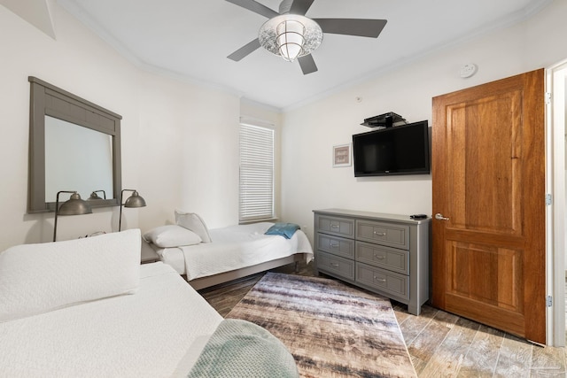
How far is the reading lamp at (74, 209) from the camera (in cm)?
153.4
